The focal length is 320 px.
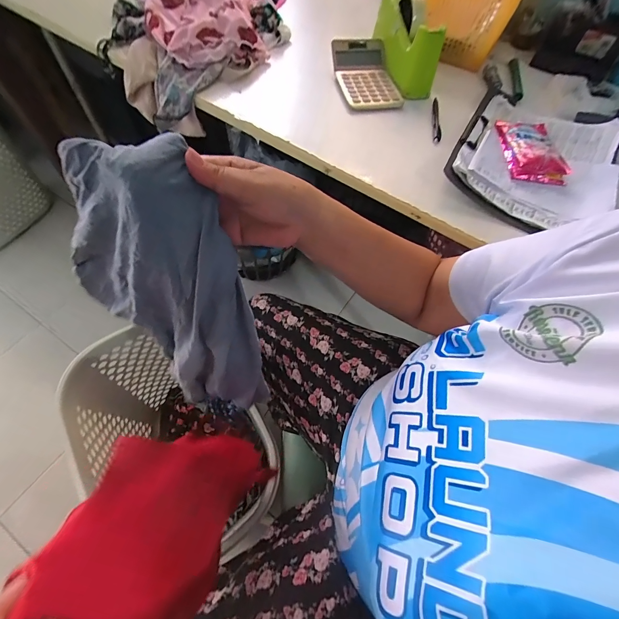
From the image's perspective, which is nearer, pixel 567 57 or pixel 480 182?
pixel 480 182

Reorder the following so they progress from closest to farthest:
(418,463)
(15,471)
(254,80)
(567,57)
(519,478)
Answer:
(519,478), (418,463), (254,80), (567,57), (15,471)

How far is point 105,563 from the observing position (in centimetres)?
22.3

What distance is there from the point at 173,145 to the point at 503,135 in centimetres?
59.3

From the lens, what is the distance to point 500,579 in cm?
18.1

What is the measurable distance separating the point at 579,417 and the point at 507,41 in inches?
41.27

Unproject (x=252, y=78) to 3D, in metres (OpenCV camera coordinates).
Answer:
(-0.113, -0.459, 0.641)

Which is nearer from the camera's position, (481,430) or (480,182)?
(481,430)

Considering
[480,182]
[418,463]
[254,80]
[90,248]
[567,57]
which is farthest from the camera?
[567,57]

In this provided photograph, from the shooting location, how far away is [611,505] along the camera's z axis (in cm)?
16.0

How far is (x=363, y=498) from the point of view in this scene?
315 millimetres

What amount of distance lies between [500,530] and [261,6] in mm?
907

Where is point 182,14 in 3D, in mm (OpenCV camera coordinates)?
(-238, -555, 607)

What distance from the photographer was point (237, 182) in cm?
26.7

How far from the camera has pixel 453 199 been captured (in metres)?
0.501

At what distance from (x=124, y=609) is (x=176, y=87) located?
0.710m

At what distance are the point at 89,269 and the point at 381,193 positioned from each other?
397 millimetres

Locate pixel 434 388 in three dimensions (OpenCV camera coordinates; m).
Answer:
(0.104, 0.066, 0.269)

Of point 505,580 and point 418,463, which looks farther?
point 418,463

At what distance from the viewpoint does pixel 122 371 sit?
2.426 feet

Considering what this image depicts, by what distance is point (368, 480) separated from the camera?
0.314 metres

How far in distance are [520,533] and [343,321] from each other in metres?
0.426

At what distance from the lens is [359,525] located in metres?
0.313
